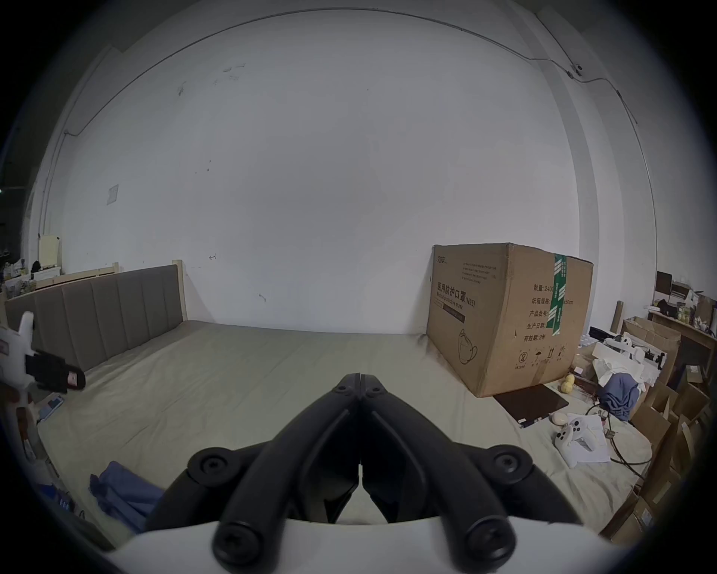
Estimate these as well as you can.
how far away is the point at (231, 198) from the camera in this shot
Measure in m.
1.003
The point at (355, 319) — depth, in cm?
114.5
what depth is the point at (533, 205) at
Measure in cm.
105.4
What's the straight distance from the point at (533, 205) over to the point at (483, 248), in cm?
98.1
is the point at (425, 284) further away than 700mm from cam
yes
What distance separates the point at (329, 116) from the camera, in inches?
37.1
